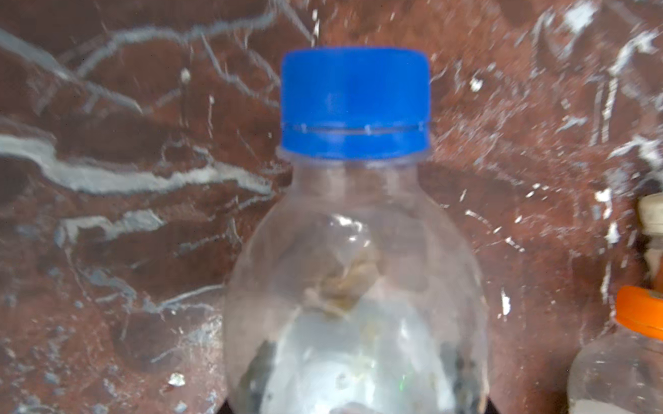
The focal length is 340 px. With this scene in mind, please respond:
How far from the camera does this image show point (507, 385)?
19.5 centimetres

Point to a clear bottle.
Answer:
(355, 291)

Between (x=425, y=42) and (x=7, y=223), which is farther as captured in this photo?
(x=425, y=42)

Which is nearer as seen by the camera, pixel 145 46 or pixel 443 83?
pixel 145 46

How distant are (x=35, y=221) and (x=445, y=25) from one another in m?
0.192

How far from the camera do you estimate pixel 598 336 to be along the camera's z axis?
0.676ft

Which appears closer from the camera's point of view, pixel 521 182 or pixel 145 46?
pixel 145 46

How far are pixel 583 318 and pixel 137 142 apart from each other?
25.4 centimetres

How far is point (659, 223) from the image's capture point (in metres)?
0.182

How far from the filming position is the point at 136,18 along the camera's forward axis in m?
0.134

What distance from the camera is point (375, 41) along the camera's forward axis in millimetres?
154

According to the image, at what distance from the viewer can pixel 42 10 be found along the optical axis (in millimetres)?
128

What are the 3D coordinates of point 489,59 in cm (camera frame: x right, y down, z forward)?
(8.4, -7.3, 16.6)

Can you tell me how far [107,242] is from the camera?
144 millimetres

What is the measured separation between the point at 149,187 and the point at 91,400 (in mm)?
83

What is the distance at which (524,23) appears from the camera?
16.7 centimetres

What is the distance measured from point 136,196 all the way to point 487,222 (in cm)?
16.7

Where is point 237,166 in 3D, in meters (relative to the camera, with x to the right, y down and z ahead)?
(-0.040, -0.017, 0.150)
